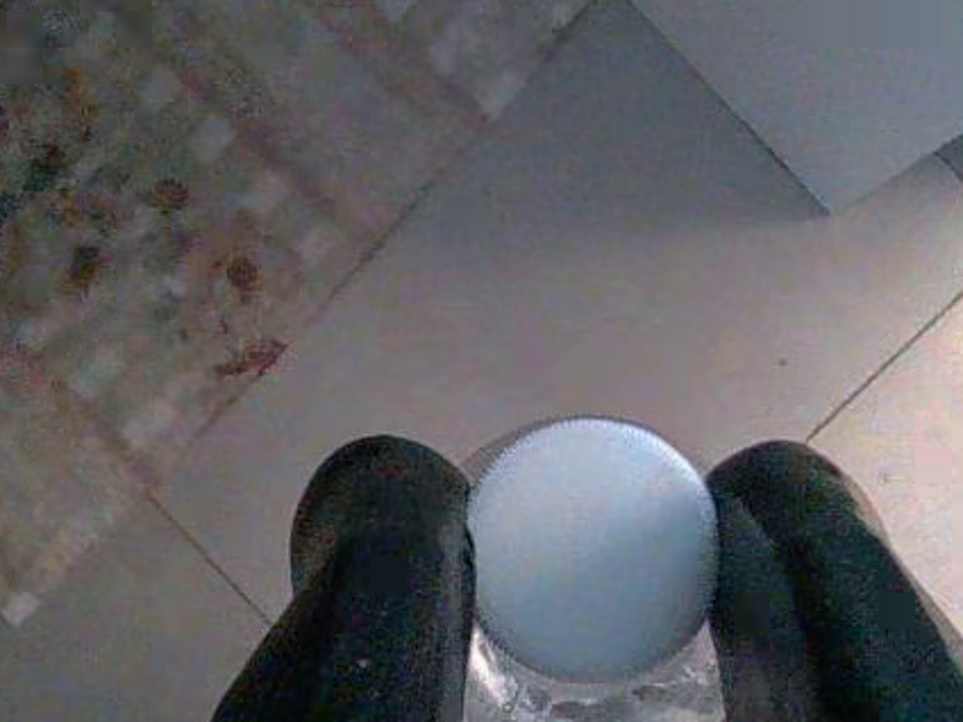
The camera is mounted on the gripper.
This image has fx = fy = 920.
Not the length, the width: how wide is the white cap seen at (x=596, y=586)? 2.5 centimetres
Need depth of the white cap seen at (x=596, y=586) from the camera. 9.4 centimetres
